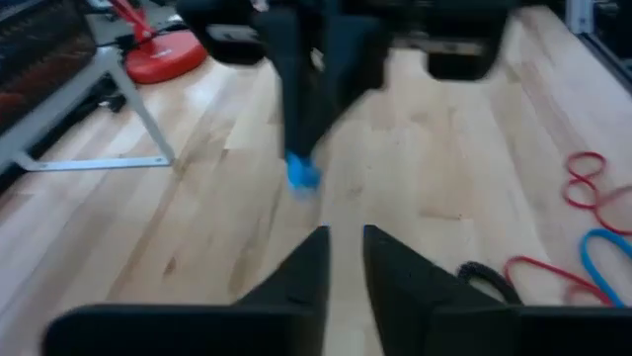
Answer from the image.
> Along the approach axis, how far is the black basket at <46, 41> ahead of the jaws (millimetres)?
149 millimeters
> How big is the sideways gap from the hand to the black basket at <46, 41>, and which way (millimetres)?
left 205 millimeters
> Going by the picture from the wrist, should the gripper shift up or shift down to point at the black basket at <46, 41>?
up
